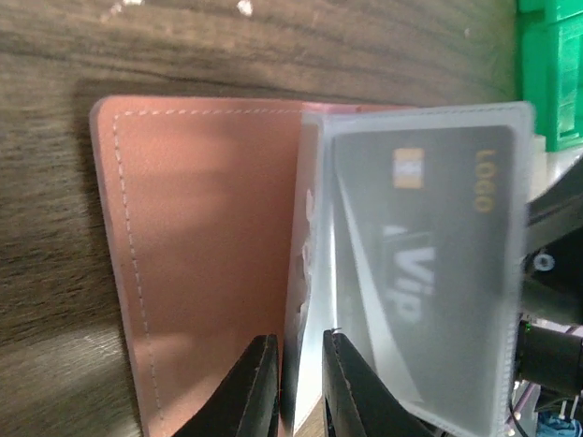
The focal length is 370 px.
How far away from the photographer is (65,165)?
0.073 m

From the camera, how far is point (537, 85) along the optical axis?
0.341m

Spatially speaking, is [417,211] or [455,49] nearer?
[417,211]

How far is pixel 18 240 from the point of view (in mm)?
68

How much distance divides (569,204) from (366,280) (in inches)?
2.41

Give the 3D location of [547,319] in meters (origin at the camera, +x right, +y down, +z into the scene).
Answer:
(0.089, 0.035, 0.124)

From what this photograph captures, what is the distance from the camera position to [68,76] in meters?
0.072

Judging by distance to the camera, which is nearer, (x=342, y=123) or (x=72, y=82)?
(x=72, y=82)

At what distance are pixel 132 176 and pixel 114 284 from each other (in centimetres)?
2.4

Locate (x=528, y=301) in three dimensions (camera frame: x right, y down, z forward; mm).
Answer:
(77, 27, 116)

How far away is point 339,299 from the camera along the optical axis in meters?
0.116

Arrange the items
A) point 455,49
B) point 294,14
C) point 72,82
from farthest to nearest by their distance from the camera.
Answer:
point 455,49 → point 294,14 → point 72,82

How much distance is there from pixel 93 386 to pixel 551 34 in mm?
400

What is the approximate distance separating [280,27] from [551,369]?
0.440m

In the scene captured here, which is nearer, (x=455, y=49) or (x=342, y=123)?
(x=342, y=123)

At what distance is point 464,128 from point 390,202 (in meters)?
0.027

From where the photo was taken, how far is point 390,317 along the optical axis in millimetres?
113

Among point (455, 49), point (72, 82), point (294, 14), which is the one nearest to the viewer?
point (72, 82)

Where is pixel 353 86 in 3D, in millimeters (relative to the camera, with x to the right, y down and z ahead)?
(24, -52, 144)

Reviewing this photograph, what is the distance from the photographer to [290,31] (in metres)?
0.116

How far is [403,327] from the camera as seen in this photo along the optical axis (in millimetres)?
111

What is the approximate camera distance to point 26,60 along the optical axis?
6.7cm
